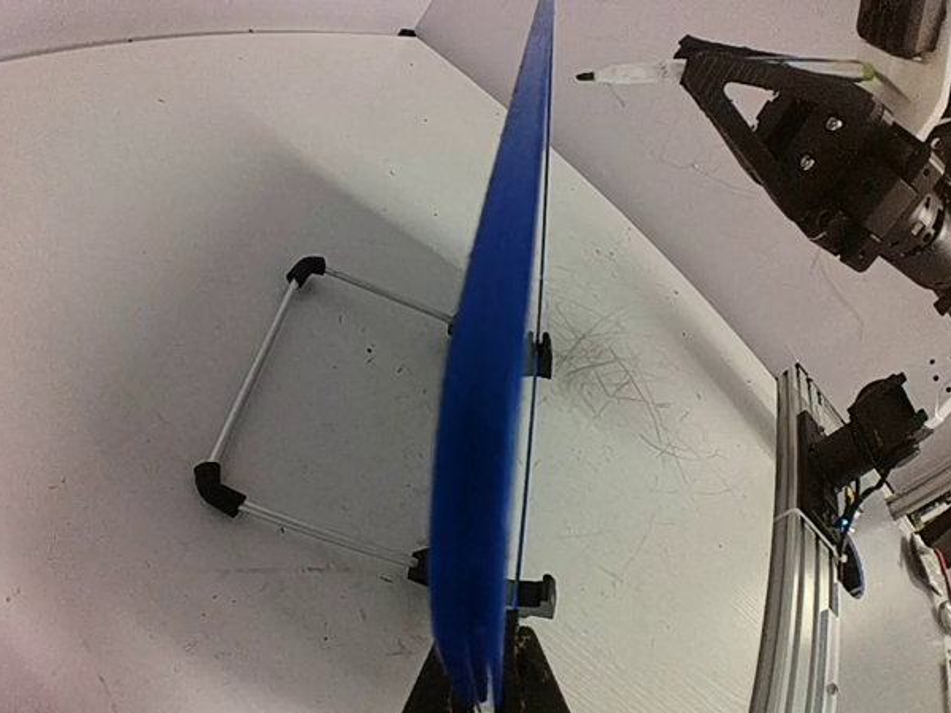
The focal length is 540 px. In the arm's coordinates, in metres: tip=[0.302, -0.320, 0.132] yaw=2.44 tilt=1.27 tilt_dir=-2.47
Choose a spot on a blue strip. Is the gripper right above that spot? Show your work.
Blue strip: pixel (480, 405)
Where the gripper would land: (310, 704)
Gap right in the image ~ -0.037 m (measured in the arm's xy plane; from this camera angle, the point appears right of the landing spot)
Gap up in the image ~ 0.003 m
Image right, in the arm's axes = (cos(yaw), sin(yaw)) = (cos(2.44), sin(2.44)) = (-0.764, 0.645)
Image up, in the arm's axes = (-sin(yaw), cos(yaw)) = (-0.645, -0.764)
Move = gap right * image right + gap up * image up = -0.037 * (-0.764, 0.645) + 0.003 * (-0.645, -0.764) = (0.026, -0.026) m
Goal = tip + move = (0.302, -0.320) + (0.026, -0.026) = (0.328, -0.346) m
Distance to move = sqrt(0.026**2 + (-0.026)**2) = 0.037 m
Lined up (within 0.02 m)? 0.037 >= 0.02, so no
